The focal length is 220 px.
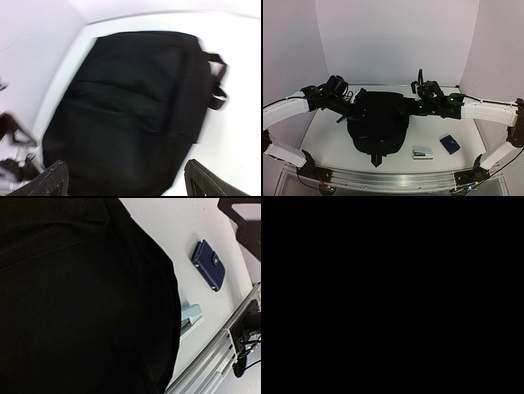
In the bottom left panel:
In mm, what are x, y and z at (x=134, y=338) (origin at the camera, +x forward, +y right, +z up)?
(229, 4, -44)

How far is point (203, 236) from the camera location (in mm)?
518

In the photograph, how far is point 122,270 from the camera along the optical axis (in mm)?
238

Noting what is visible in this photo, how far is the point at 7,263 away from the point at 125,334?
13.1 centimetres

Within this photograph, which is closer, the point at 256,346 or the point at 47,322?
the point at 47,322

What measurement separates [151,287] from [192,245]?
0.28 m

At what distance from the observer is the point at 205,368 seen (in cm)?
43.5

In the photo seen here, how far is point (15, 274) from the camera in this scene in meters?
0.16

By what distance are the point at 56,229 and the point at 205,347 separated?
396 mm

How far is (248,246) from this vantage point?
0.13m

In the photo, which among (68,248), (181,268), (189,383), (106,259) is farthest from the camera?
(181,268)

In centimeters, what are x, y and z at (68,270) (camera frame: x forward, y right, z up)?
(19.6, -5.6, 2.3)

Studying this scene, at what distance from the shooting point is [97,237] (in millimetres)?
221

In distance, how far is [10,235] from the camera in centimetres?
15.5

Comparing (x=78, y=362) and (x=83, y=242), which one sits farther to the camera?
(x=83, y=242)

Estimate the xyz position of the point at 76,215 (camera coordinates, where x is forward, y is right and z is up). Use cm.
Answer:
(19.8, -5.1, 7.7)

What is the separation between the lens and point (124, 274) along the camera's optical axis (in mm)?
238

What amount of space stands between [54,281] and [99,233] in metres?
0.07

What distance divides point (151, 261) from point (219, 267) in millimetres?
323

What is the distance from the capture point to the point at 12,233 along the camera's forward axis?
156 millimetres

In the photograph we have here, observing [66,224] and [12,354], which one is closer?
[12,354]

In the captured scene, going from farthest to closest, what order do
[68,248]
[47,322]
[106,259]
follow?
1. [106,259]
2. [68,248]
3. [47,322]

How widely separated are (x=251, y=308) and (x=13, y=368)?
0.63 m
